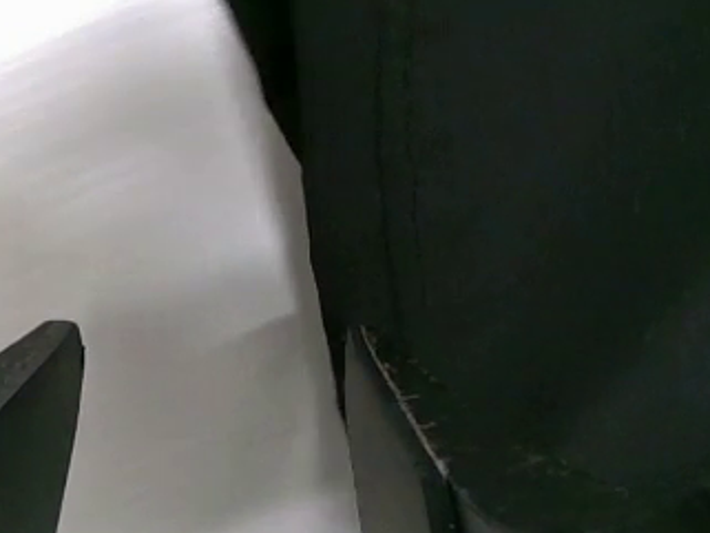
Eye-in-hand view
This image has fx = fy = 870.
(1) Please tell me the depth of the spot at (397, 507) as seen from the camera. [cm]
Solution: About 9.6 centimeters.
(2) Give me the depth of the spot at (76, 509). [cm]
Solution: About 16.9 centimeters.
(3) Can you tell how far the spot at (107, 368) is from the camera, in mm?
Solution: About 158 millimeters.
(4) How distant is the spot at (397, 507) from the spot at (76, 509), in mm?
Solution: About 97 millimeters.
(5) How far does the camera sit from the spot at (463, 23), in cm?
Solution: About 15.6 centimeters.
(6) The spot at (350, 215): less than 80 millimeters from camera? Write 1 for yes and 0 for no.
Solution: 0
